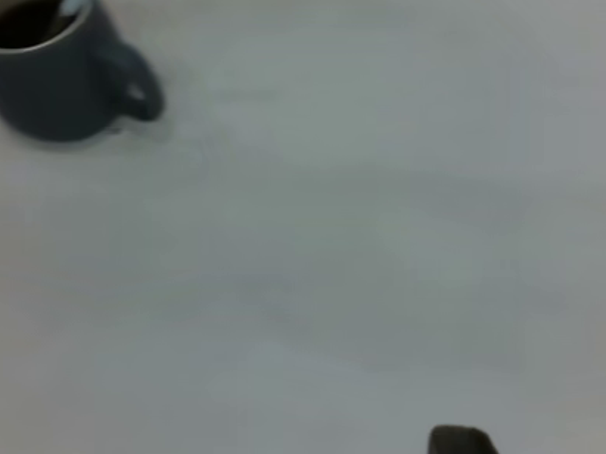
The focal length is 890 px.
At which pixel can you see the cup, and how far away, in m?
(49, 89), 0.510 m

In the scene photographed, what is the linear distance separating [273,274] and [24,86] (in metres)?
0.175

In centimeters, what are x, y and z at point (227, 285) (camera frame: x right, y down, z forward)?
(-4.3, 3.4, 51.3)

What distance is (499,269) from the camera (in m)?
0.513

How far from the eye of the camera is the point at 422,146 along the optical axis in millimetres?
553

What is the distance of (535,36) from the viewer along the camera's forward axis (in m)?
0.590

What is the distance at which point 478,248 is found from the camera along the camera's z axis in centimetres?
52.0

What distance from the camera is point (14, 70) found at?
484mm

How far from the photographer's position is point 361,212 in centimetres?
53.3

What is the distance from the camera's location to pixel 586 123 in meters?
0.558

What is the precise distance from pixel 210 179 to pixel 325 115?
0.275 ft

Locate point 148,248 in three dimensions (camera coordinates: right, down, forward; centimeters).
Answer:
(-9.1, 1.3, 52.6)

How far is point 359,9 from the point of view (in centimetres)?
60.5

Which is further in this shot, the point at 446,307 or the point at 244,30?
the point at 244,30

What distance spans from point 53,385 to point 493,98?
1.036 feet

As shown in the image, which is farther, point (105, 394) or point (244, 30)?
point (244, 30)

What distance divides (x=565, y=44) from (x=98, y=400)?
365mm
